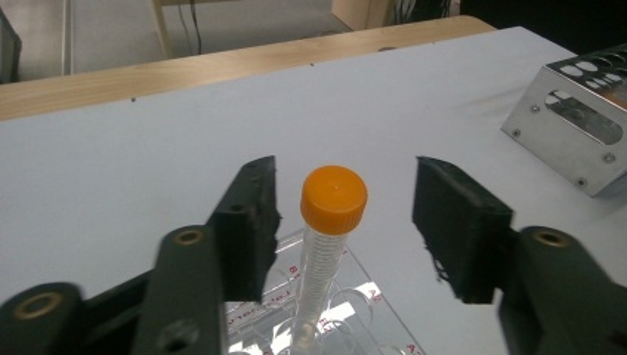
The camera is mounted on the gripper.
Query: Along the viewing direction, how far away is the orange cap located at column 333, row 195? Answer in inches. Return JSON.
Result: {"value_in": 3.9}
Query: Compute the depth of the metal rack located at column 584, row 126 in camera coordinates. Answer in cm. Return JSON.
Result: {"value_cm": 27.2}
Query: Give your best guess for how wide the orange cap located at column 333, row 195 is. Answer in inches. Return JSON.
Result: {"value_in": 0.8}
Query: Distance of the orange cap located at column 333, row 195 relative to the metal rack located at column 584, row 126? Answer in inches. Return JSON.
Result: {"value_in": 11.4}
